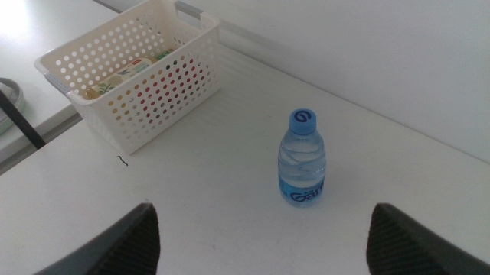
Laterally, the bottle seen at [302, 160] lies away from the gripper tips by 64 mm right.
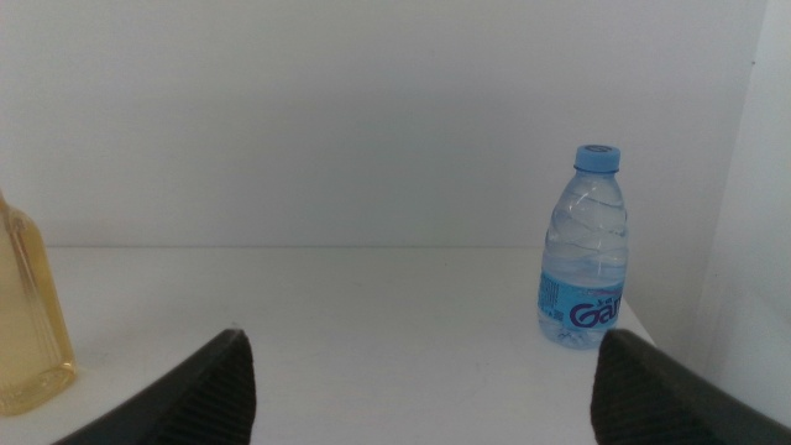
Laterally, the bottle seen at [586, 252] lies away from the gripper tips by 141 mm right.
